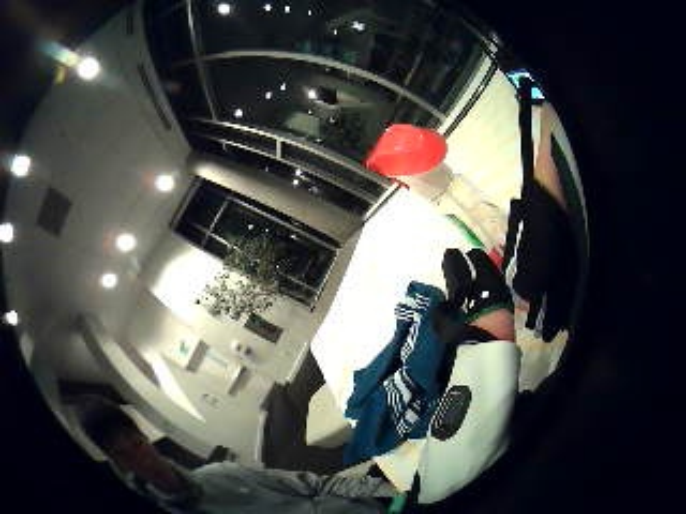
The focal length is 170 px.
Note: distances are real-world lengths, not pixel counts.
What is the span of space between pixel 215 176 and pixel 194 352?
3.406m

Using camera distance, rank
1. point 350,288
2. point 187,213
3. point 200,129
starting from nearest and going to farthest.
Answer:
point 350,288
point 200,129
point 187,213

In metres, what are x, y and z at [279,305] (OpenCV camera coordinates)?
(-0.453, 1.112, 2.967)

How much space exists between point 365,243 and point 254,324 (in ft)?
8.710

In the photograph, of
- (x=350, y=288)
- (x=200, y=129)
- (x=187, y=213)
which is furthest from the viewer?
(x=187, y=213)

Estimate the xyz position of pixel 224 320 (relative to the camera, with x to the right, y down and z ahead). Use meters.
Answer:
(-1.497, 1.399, 2.747)

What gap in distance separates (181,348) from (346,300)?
3617mm

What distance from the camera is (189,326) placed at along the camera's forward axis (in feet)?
8.565

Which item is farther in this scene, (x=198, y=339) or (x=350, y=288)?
(x=198, y=339)

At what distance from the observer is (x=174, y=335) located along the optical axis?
251.4cm

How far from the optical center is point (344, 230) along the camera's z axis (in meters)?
2.693

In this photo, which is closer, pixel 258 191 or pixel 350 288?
pixel 350 288

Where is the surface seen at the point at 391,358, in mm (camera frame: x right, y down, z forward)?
(176, 230, 269)

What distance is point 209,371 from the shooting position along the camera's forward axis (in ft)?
8.014

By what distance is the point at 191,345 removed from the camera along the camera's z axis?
8.276ft

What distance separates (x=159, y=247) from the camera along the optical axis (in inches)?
114.77

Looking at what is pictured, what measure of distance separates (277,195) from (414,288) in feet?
8.520

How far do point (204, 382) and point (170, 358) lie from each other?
866 mm

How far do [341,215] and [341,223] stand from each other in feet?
0.471

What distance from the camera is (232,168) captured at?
2542mm

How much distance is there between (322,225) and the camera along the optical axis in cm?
273.6

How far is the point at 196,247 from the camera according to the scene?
306.7 centimetres
